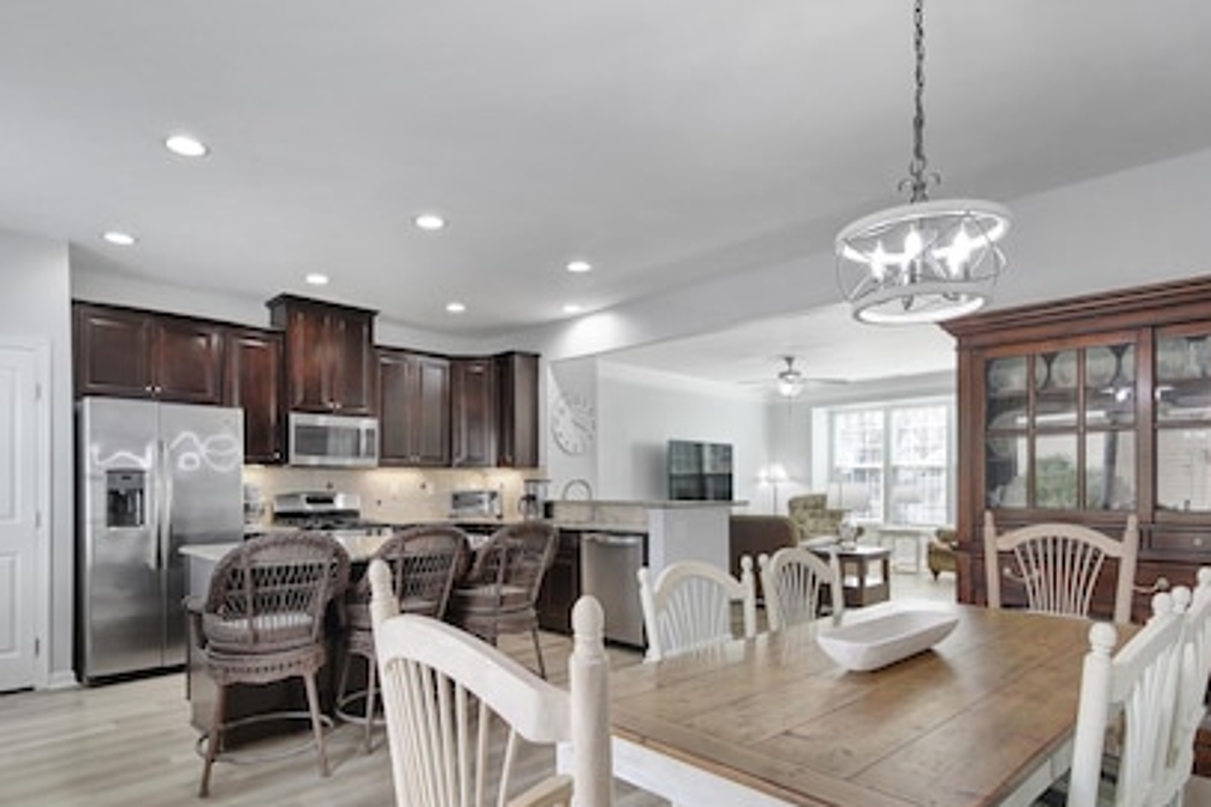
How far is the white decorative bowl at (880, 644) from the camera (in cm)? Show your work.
Endpoints: (828, 657), (955, 611)
True span ~ 33.9 cm
Span in pixels = sqrt((955 - 828)**2 + (657 - 611)**2) = 135 px
Focal length ~ 720 px
Depth = focal length * true span / span in pixels = 720 * 33.9 / 135 = 180.8 cm
